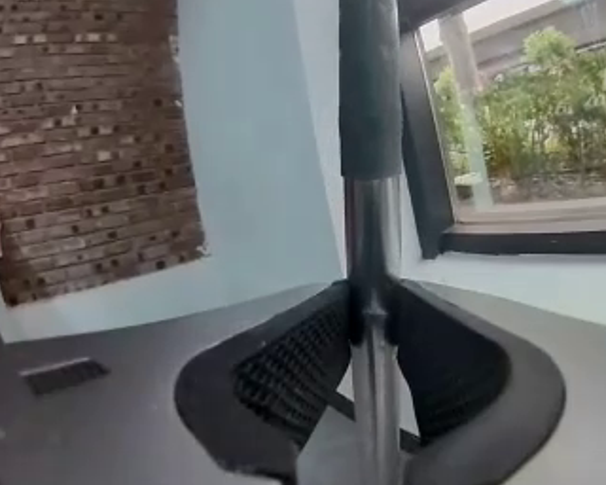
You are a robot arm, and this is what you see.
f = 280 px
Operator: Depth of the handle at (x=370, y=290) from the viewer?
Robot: I'd estimate 0.113m.
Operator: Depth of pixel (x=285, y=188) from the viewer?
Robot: I'd estimate 0.644m.
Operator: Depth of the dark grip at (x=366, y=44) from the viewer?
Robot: I'd estimate 0.082m.
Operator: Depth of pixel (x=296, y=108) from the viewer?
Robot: I'd estimate 0.516m.
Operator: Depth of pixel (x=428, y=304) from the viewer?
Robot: I'd estimate 0.094m.
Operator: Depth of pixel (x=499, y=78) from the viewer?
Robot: I'd estimate 0.448m.
